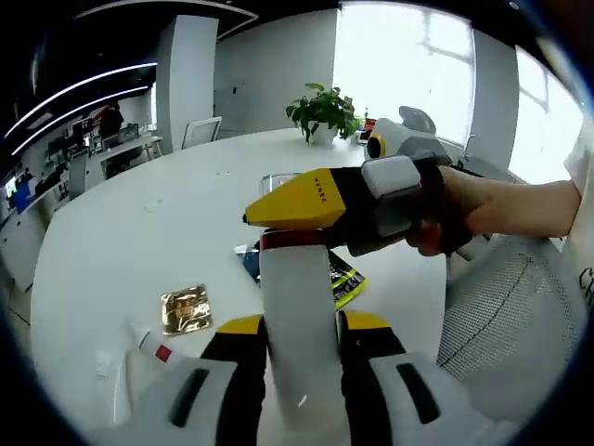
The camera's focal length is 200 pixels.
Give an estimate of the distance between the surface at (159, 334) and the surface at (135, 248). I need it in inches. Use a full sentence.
The direct distance between the surface at (159, 334) and the surface at (135, 248) works out to 7.4 in.
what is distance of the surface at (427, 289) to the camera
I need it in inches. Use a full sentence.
The surface at (427, 289) appears at a camera distance of 8.9 in.
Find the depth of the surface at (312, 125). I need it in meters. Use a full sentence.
The estimated depth of the surface at (312, 125) from the camera is 0.888 m.
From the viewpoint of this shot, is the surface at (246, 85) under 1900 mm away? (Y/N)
N
